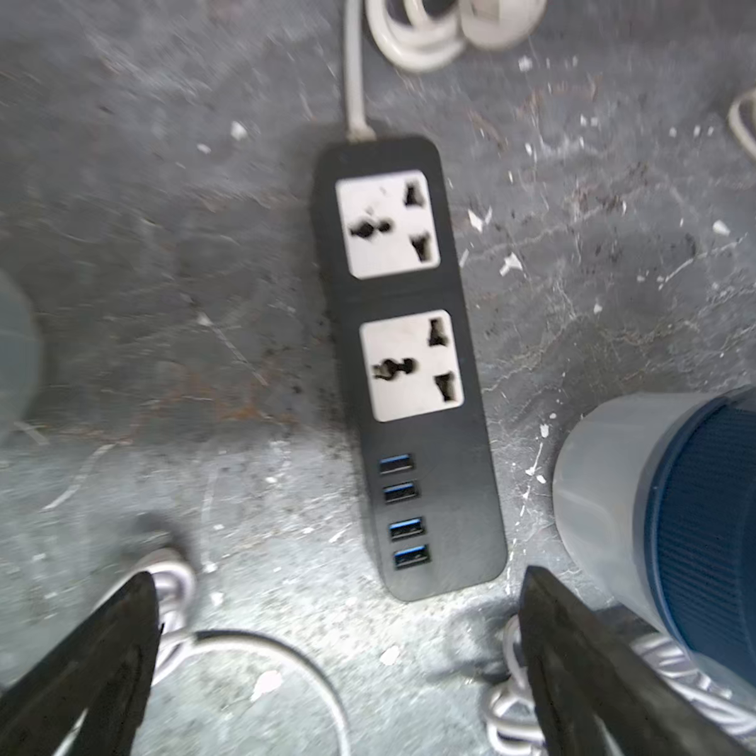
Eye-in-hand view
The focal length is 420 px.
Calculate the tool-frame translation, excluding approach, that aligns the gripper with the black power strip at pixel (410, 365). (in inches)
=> right by 1.0 inches, up by 0.6 inches
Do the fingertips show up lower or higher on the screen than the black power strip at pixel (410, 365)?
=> lower
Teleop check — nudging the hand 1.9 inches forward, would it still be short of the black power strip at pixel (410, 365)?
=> yep
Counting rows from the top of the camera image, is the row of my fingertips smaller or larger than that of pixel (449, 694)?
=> smaller
